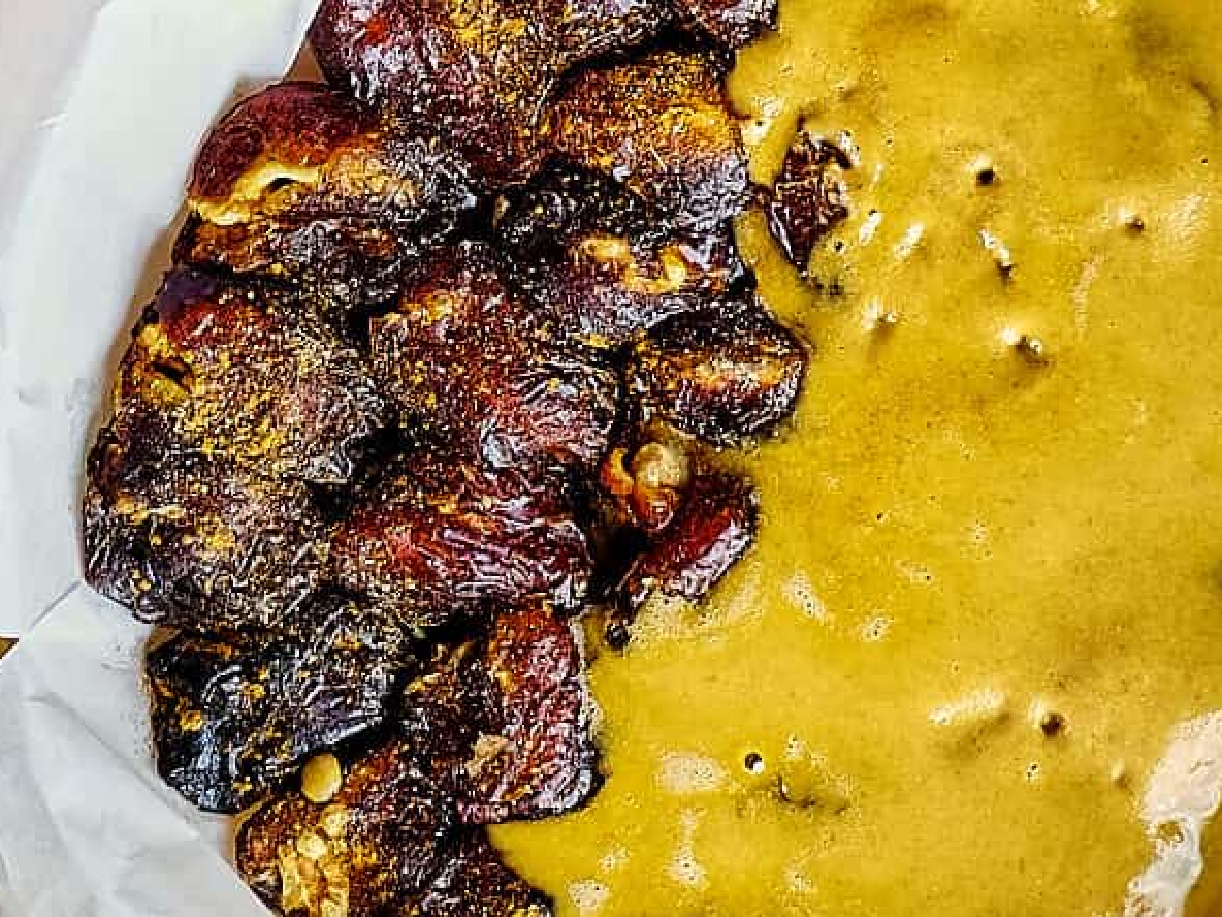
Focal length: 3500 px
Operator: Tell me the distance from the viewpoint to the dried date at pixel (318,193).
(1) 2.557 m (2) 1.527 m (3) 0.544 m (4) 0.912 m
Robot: 3
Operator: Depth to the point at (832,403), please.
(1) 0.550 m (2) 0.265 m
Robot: 1
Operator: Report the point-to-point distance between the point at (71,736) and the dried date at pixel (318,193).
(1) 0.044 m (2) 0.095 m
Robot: 2
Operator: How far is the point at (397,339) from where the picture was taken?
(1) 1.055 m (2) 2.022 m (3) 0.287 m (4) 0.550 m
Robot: 4
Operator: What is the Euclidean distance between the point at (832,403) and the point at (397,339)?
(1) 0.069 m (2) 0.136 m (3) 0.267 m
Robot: 1
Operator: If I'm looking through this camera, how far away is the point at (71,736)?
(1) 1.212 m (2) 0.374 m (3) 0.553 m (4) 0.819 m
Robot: 3
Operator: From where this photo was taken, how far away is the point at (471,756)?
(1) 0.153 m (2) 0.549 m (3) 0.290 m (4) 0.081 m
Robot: 2
